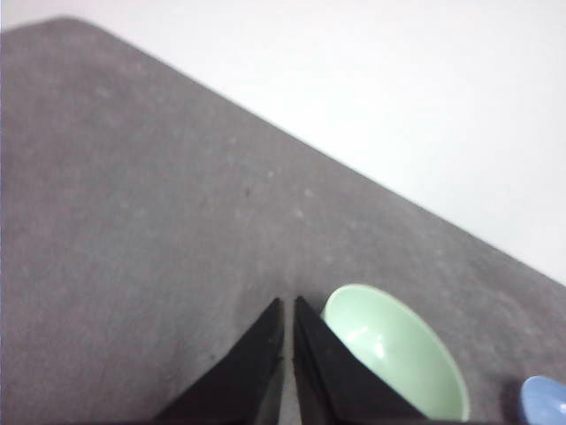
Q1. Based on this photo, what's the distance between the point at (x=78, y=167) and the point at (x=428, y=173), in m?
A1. 0.636 m.

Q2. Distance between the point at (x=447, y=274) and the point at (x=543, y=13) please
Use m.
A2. 0.444 m.

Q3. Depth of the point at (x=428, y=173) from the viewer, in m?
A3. 0.801 m.

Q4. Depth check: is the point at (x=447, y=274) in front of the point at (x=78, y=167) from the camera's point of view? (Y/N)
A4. N.

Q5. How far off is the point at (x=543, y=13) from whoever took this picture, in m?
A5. 0.639 m.

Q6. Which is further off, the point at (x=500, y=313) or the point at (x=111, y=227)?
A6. The point at (x=500, y=313).

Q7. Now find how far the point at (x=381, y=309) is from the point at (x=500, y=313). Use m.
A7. 0.367 m.

